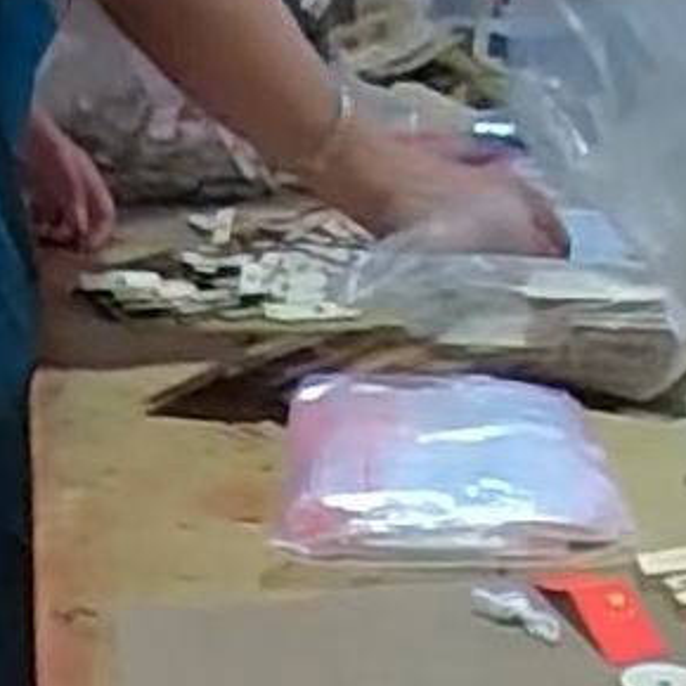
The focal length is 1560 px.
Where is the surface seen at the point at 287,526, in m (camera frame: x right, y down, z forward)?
(-0.027, 0.089, 0.758)

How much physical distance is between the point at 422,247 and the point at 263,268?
0.967ft

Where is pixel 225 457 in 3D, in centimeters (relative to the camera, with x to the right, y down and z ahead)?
(-6.9, 6.9, 93.1)

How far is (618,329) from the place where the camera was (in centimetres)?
98.6

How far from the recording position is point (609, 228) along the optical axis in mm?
1185

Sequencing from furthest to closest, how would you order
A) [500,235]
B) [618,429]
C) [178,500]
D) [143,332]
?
[143,332] > [500,235] > [618,429] > [178,500]

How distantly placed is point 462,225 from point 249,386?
8.79 inches

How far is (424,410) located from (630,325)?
169mm

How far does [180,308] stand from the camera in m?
1.274

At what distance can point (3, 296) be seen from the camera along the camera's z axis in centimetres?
103.7

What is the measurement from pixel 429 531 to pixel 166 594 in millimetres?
129

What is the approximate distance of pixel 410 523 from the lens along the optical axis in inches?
29.53

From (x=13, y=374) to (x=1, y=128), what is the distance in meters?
0.165

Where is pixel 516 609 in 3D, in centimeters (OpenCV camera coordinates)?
(7.8, 11.9, 69.0)

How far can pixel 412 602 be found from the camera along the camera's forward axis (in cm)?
72.6

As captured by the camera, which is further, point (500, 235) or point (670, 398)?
point (500, 235)

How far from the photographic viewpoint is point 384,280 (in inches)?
40.68

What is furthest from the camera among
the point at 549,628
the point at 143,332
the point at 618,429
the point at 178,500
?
the point at 143,332

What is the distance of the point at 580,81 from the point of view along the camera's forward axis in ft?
4.190

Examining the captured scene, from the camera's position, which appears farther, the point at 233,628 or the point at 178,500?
the point at 178,500

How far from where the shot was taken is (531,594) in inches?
27.53

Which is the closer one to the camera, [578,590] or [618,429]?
[578,590]

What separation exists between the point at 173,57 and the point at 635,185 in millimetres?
339
